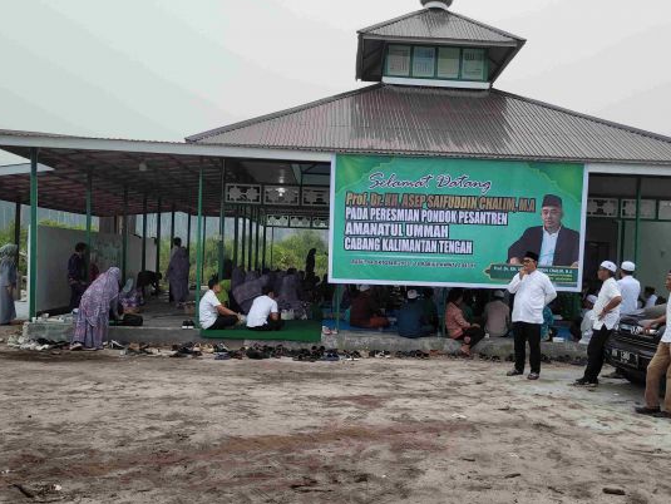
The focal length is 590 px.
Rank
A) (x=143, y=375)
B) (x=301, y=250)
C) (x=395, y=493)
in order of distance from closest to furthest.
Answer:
(x=395, y=493)
(x=143, y=375)
(x=301, y=250)

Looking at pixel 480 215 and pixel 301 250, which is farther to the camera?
pixel 301 250

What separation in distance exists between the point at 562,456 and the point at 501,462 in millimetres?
595

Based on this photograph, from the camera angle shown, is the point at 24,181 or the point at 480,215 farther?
the point at 24,181

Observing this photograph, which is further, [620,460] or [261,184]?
[261,184]

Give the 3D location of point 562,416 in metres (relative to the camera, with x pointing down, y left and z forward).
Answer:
(1.77, -2.44, 6.26)

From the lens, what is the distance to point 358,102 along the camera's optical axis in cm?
1446

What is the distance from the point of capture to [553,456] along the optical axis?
16.0ft

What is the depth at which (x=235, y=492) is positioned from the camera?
12.8 ft

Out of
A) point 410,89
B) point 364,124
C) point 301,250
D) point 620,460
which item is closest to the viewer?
point 620,460

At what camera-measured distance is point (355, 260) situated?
34.7ft

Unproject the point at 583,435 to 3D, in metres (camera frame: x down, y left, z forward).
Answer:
(1.75, -2.37, 5.56)

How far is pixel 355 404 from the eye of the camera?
6563 millimetres

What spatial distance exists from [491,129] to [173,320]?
25.8 feet

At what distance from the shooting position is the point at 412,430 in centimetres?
553

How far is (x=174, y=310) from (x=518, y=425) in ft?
33.8

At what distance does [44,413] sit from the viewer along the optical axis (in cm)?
570

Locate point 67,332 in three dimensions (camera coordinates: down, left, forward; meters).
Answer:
(1.44, 4.76, 10.30)

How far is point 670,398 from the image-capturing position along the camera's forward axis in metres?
6.39

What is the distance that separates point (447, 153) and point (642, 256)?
9913mm

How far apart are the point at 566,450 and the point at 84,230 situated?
12.8m

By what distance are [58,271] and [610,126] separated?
1302cm

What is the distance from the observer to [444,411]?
250 inches
